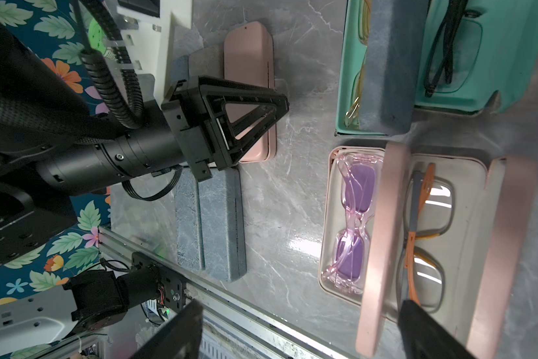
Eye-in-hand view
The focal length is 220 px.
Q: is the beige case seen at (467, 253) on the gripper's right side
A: Yes.
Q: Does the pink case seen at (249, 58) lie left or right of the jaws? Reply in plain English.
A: For alignment with the pink case seen at (249, 58), the direction of travel is left.
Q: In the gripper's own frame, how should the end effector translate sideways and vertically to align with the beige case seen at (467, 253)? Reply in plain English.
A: The alignment correction needed for the beige case seen at (467, 253) in the end effector's frame is 15.4 cm to the right and 4.7 cm down.
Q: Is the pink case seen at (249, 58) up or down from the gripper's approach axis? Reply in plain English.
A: In the gripper's own frame, the vertical direction toward the pink case seen at (249, 58) is up.
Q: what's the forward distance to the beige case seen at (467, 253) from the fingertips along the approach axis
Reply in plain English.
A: The gripper's remaining advance to be level with the beige case seen at (467, 253) is 8.9 cm.
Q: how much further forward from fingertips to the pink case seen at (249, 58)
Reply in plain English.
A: The gripper's remaining advance to be level with the pink case seen at (249, 58) is 26.1 cm.
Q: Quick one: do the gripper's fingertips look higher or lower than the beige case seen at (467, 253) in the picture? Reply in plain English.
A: The gripper's fingertips are lower in the picture.
